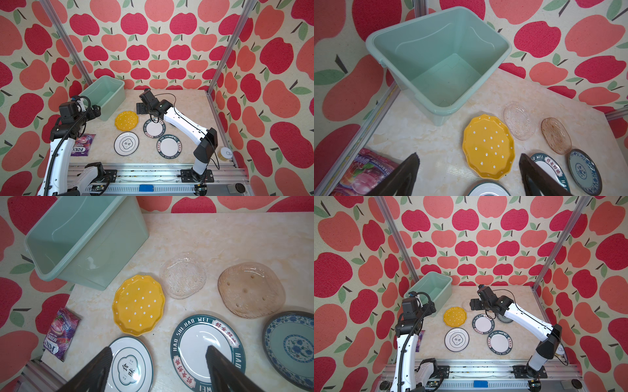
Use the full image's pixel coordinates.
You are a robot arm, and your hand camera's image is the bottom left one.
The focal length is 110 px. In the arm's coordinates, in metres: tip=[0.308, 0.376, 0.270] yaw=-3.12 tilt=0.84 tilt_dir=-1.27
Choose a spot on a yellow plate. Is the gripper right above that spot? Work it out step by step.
Yellow plate: pixel (138, 305)
Where the gripper would land: (183, 336)
Error right in the picture ≈ -0.146 m
Error up in the picture ≈ 0.093 m
Picture right, in the arm's axes = (cos(yaw), sin(yaw)) = (cos(-3.12), sin(-3.12)) = (-1.000, -0.022)
Picture up, in the arm's axes = (-sin(yaw), cos(yaw)) = (0.022, -1.000)
Move = error right * picture right + error up * picture up = -0.146 * (-1.000, -0.022) + 0.093 * (0.022, -1.000) = (0.148, -0.090) m
Goal = tip + move = (0.308, 0.376) + (0.148, -0.090) = (0.456, 0.286) m
Length of the move = sqrt(0.148^2 + (-0.090)^2) = 0.173 m
Lined up (within 0.02 m)? 0.173 >= 0.02, so no
